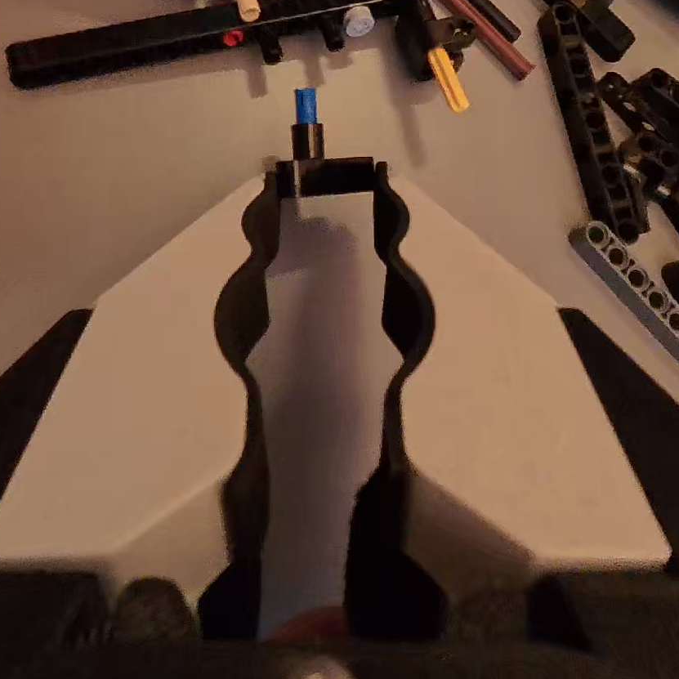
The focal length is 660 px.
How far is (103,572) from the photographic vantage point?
0.07 m

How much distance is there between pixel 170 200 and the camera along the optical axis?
0.506 ft

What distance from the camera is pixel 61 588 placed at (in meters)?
0.06

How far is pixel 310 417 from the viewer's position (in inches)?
6.36

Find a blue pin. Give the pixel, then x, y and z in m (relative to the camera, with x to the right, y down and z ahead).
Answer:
(305,102), at (-0.008, -0.054, 0.141)

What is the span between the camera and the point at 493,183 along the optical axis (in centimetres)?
17.7

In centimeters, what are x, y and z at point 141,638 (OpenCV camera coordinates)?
(-1.7, 2.5, 6.0)

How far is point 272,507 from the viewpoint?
159 millimetres

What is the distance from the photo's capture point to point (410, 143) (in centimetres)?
17.1

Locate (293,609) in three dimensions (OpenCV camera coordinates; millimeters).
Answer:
(-11, 59, 159)

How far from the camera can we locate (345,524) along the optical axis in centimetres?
16.3
